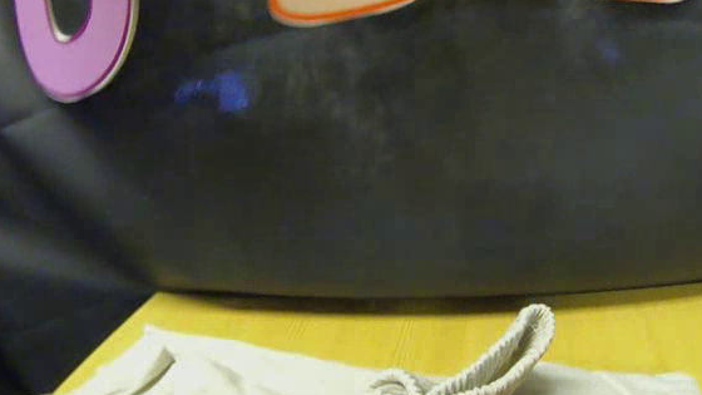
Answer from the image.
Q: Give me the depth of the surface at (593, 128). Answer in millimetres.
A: About 274 mm
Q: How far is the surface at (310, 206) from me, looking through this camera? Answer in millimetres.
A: About 382 mm
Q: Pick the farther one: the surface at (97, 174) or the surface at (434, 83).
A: The surface at (97, 174)
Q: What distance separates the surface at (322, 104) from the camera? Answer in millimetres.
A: About 324 mm
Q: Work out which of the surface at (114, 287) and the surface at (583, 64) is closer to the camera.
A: The surface at (583, 64)
